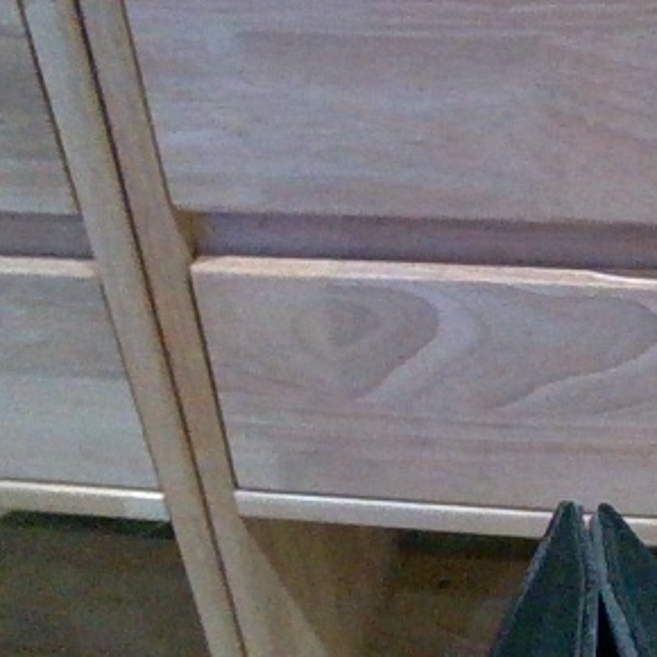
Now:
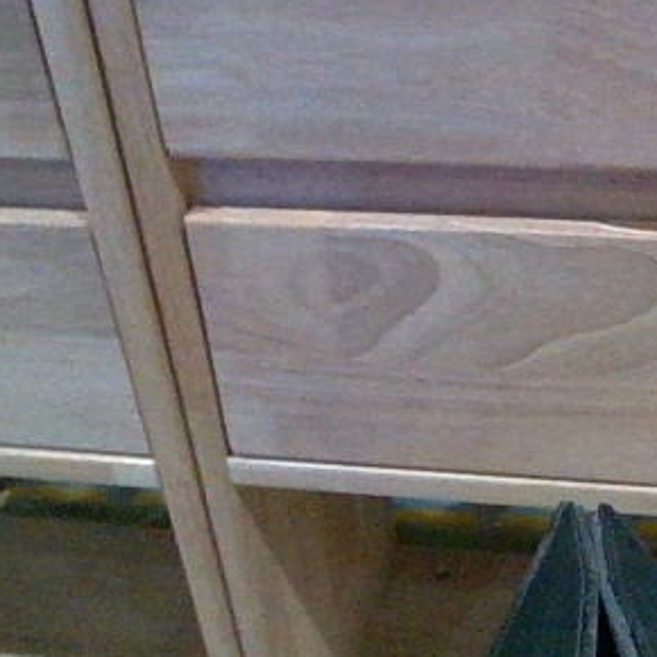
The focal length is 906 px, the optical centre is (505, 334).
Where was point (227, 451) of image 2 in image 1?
[234, 485]
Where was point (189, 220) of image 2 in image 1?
[195, 270]
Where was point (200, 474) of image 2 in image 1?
[208, 506]
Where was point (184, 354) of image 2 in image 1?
[191, 395]
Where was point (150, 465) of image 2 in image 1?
[159, 499]
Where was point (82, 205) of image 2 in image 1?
[90, 255]
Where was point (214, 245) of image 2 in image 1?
[219, 293]
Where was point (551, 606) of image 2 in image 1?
on the gripper
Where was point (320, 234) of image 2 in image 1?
[322, 283]
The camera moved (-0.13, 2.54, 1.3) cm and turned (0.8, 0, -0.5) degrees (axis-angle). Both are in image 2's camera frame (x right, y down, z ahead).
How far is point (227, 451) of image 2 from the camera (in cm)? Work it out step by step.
Same point in image 1: (234, 485)
Lens distortion: small
Corrected for the turn = (234, 485) rotated by (-0.8, 0, 0.5) degrees = (232, 496)
Parallax in y = 496 − 451 = 45 px
Pixels from centre = 496 − 334 = 162 px
Depth = (focal length × move down − pixels from centre × move ahead) / parallax = (906 × 2.54 − 162 × 1.3) / 45 = (2301.24 − 210.6) / 45 = 2090.64 / 45 = 46.5 cm
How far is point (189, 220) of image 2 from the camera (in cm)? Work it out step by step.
Same point in image 1: (195, 270)
Lens distortion: small
Corrected for the turn = (195, 270) rotated by (-0.8, 0, 0.5) degrees = (196, 280)
Parallax in y = 280 − 220 = 60 px
Pixels from centre = 280 − 334 = -54 px
Depth = (focal length × move down − pixels from centre × move ahead) / parallax = (906 × 2.54 − (-54) × 1.3) / 60 = (2301.24 − (-70.2)) / 60 = 2371.44 / 60 = 39.5 cm
